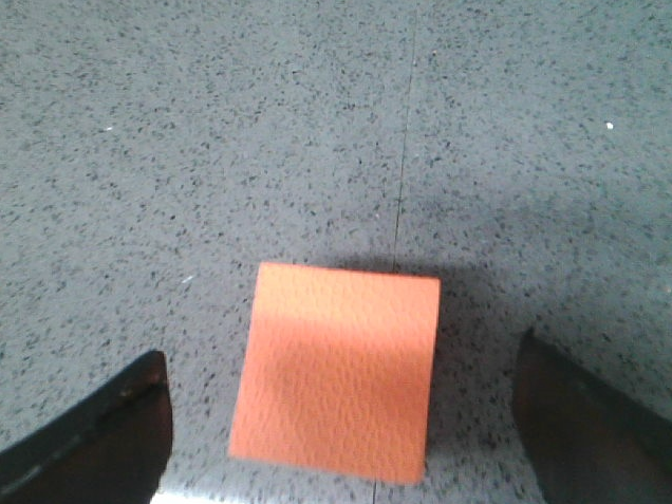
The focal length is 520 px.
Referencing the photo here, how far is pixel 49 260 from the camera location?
0.257 meters

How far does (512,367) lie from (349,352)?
8.6 cm

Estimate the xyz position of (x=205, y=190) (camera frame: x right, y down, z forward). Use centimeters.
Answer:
(-6.4, -3.0, 25.6)

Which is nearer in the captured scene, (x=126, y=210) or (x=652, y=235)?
(x=652, y=235)

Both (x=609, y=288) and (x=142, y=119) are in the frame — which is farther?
(x=142, y=119)

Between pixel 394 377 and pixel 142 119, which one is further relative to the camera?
pixel 142 119

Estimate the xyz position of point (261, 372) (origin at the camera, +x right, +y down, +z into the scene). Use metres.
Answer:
(-0.024, 0.038, 0.167)

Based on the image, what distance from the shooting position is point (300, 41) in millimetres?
274

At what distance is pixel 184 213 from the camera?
25.4cm

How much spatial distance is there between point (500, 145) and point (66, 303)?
21.8 cm

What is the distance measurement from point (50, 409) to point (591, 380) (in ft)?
0.752

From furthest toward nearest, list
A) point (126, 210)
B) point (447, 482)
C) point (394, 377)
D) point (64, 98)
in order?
point (64, 98) > point (126, 210) > point (447, 482) > point (394, 377)

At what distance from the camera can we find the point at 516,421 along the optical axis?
0.384 feet

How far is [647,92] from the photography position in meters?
0.241

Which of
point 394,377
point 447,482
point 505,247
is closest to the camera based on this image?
point 394,377

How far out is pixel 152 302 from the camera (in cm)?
24.4

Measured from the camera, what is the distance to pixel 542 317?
0.220m

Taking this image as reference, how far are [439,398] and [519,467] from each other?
0.126ft

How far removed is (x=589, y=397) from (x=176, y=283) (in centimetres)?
19.6

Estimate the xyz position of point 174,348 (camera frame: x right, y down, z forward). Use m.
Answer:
(-0.073, 0.043, 0.237)

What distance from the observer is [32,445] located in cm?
7.8

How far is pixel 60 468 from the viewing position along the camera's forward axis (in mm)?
73

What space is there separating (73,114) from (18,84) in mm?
43
